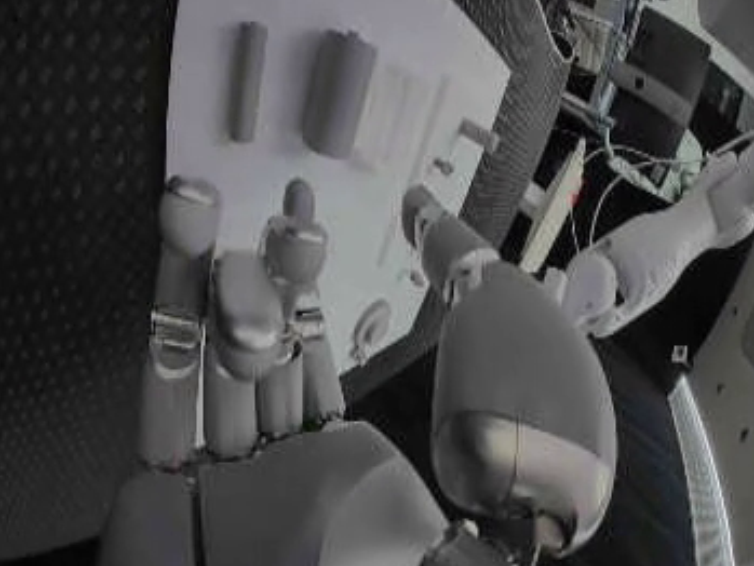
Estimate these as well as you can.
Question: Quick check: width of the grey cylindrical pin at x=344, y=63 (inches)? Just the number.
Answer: 1.2

